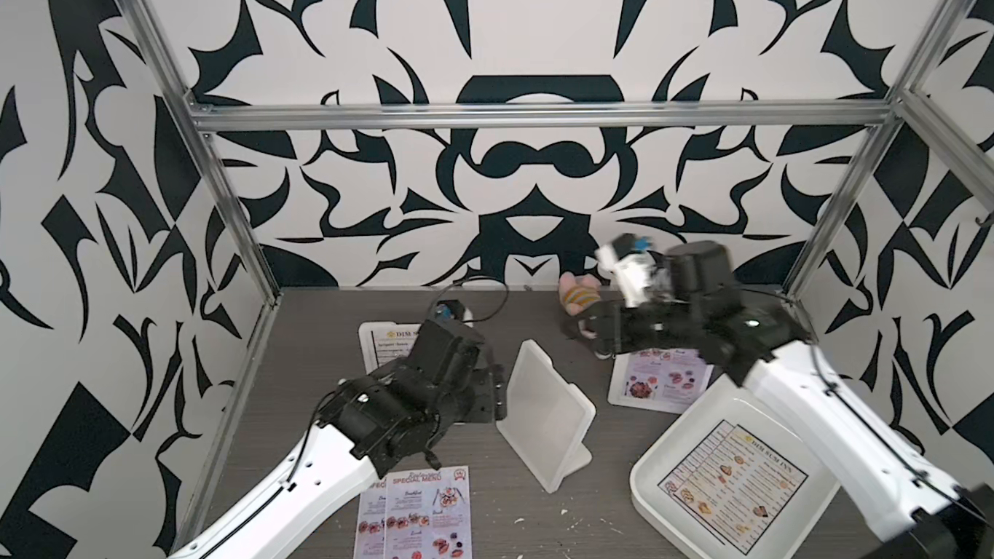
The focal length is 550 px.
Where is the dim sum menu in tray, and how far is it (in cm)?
(734, 485), 93.2 cm
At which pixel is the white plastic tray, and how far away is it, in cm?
(719, 483), 93.9 cm
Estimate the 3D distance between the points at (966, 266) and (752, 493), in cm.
46.4
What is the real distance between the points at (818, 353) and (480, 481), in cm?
58.6
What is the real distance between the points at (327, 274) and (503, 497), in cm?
65.9
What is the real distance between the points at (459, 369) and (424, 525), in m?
0.450
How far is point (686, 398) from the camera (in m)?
0.999
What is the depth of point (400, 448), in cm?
49.5
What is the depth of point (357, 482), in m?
0.477
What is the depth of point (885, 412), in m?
0.962
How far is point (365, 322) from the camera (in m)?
0.902
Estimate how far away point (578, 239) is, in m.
1.174
